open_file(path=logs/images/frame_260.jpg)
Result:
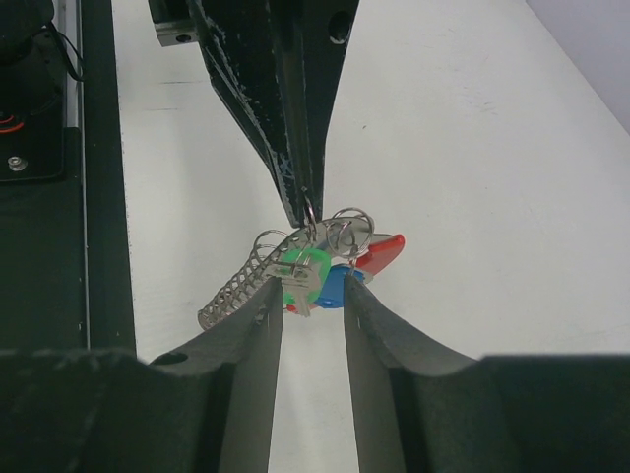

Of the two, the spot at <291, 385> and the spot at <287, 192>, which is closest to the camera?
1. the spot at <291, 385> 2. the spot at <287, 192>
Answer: 2. the spot at <287, 192>
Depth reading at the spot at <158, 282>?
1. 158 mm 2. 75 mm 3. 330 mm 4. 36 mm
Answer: 3. 330 mm
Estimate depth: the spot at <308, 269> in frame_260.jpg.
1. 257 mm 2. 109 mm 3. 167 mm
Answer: 3. 167 mm
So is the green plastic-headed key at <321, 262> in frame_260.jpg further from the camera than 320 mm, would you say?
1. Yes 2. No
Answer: 2. No
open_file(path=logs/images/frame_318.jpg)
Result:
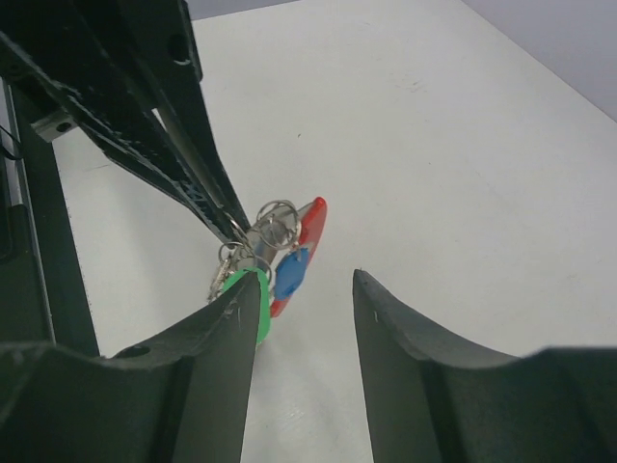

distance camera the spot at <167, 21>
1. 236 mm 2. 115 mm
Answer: 2. 115 mm
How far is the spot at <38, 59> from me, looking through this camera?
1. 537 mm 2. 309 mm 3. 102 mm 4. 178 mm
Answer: 3. 102 mm
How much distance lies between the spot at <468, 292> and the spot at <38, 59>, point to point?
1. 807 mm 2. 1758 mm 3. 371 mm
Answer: 3. 371 mm
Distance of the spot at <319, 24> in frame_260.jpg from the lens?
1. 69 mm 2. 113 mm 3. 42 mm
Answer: 2. 113 mm
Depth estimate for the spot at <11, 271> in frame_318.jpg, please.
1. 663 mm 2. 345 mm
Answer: 2. 345 mm
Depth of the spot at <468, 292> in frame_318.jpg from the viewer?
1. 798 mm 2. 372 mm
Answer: 2. 372 mm
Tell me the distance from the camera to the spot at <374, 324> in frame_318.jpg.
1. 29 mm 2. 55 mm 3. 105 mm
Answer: 3. 105 mm
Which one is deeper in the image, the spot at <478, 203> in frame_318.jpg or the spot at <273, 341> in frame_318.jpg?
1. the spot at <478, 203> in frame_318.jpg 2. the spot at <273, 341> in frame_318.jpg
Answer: 1. the spot at <478, 203> in frame_318.jpg
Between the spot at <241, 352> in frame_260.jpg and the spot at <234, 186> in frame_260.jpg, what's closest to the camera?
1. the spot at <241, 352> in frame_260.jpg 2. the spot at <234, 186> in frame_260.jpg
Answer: 1. the spot at <241, 352> in frame_260.jpg
